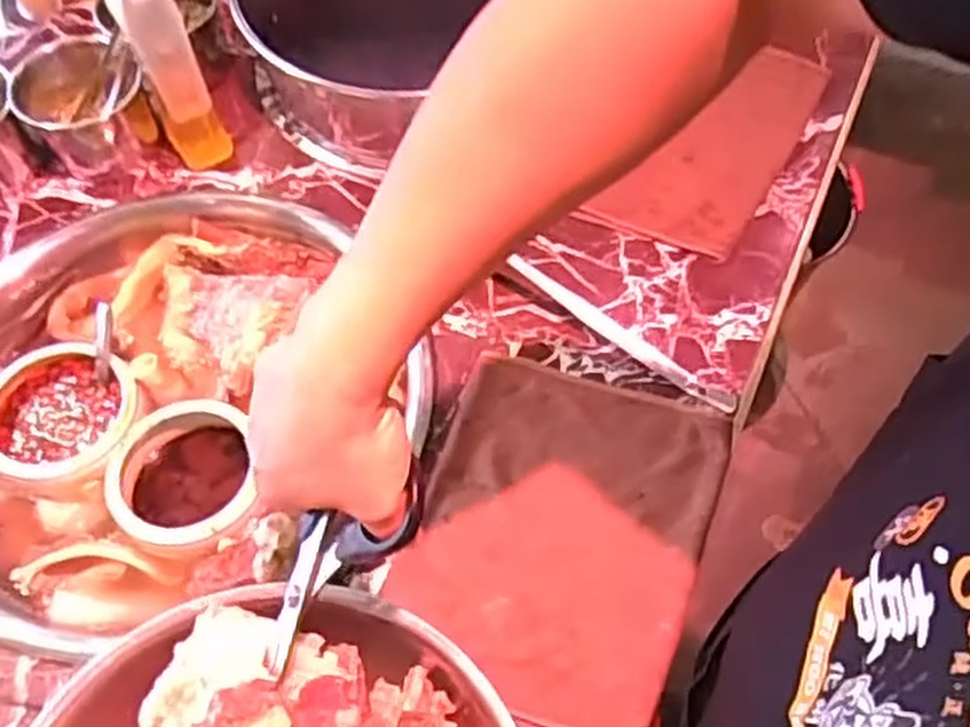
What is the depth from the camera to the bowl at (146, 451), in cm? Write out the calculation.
Edge pixels: (180, 402), (180, 556)
Physical size parallel to the image plane ≈ 12.5 cm
Size in the image = 556 − 402 = 154 px
Focal length ≈ 880 px
Depth = focal length × physical size / size in the image = 880 × 12.5 / 154 = 71.4 cm
